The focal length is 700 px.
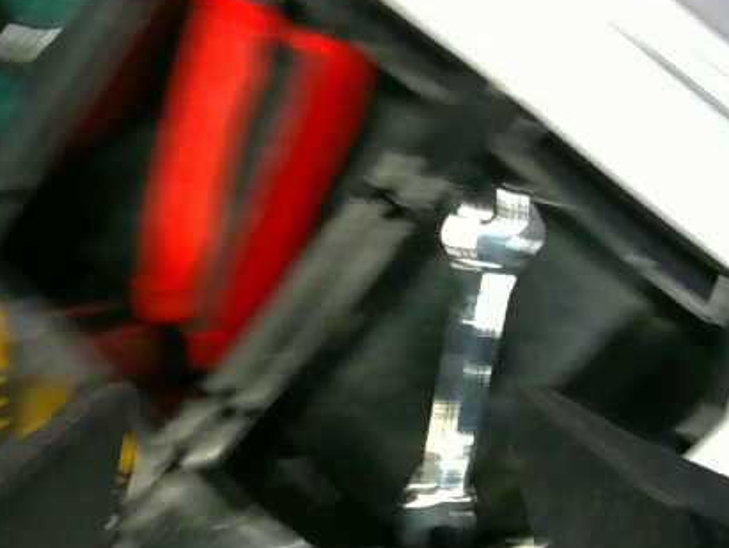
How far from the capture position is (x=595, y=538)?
0.11 meters

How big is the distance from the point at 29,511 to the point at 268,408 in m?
0.16

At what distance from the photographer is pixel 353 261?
236mm

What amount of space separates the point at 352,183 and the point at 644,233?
0.11m

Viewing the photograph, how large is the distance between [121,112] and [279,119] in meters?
0.06

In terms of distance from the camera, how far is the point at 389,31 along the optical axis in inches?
10.23

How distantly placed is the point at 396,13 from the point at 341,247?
0.306 feet

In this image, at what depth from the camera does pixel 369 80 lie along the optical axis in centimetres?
26.2

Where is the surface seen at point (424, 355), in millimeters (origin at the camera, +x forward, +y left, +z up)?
(307, -26, -36)

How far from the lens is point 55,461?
104 millimetres

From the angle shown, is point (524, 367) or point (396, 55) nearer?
point (396, 55)

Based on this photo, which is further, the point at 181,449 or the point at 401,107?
the point at 401,107

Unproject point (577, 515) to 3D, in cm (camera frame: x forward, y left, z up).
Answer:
(11.3, -3.4, -3.9)

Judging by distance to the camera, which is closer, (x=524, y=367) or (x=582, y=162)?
(x=582, y=162)

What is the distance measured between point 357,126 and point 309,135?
0.02 metres

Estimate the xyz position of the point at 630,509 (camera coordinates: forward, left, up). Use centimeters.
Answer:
(9.4, -3.5, -3.2)

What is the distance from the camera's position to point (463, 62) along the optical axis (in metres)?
0.26

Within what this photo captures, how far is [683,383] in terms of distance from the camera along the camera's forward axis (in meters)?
0.25

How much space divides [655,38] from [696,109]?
0.115 ft

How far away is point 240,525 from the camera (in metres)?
0.24

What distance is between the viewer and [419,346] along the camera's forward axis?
0.31 meters

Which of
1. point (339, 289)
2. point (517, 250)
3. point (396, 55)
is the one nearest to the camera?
point (339, 289)

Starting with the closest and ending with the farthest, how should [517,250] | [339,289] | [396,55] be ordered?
[339,289] → [396,55] → [517,250]
